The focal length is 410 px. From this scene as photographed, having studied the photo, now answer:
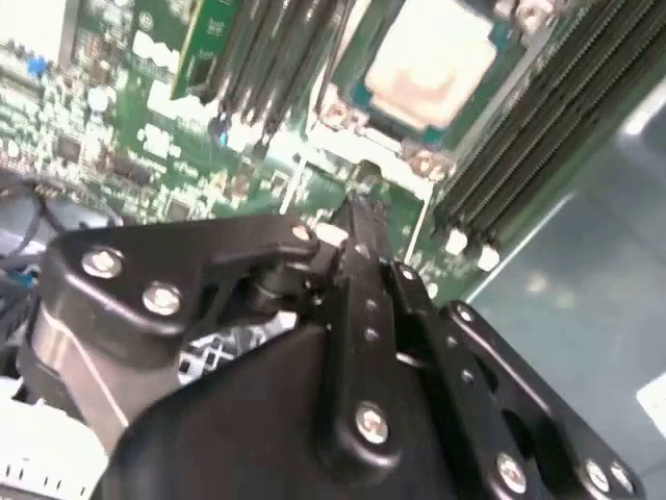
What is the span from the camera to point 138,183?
0.21 m

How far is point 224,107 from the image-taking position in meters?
0.18

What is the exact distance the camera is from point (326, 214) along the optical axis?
0.21 metres

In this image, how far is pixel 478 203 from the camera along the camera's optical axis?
206mm

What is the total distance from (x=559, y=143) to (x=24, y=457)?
300mm

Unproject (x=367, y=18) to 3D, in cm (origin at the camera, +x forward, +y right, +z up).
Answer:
(16.4, 1.5, 9.2)

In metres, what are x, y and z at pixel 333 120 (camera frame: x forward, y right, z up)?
(0.182, 0.001, 0.056)

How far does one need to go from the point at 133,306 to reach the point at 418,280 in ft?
0.28

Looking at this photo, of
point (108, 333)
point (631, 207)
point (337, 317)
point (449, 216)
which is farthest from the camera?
point (449, 216)

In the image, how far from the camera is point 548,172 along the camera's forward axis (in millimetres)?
197

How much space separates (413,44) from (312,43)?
0.134 ft

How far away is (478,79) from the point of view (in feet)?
0.55

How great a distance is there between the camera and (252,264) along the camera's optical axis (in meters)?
0.10

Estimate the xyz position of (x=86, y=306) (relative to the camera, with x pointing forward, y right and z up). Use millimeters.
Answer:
(64, -38, -9)

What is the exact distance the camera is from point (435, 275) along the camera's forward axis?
0.770 feet

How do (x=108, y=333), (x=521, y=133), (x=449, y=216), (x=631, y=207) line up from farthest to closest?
(x=449, y=216)
(x=521, y=133)
(x=631, y=207)
(x=108, y=333)

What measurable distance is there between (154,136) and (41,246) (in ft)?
0.31

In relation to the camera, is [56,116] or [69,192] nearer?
[56,116]

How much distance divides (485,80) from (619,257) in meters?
0.09

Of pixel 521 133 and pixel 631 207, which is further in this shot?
pixel 521 133

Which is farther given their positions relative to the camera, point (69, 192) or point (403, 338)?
point (69, 192)

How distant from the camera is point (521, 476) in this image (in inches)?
2.63

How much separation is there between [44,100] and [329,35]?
13.3cm
